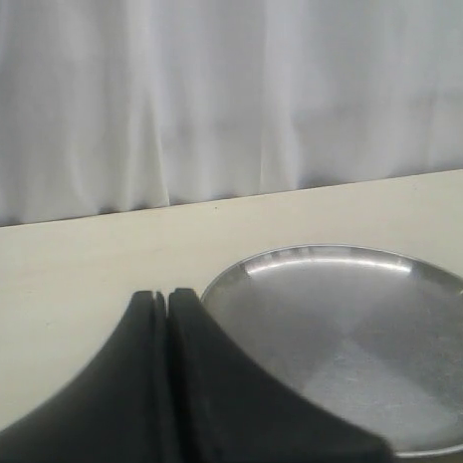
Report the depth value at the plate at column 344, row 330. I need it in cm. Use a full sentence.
The estimated depth of the plate at column 344, row 330 from the camera is 42.3 centimetres.
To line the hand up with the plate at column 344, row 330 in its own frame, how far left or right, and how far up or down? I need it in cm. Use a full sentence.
Aligning the claw with the plate at column 344, row 330 in the gripper's own frame takes 15.4 centimetres right and 16.8 centimetres down.
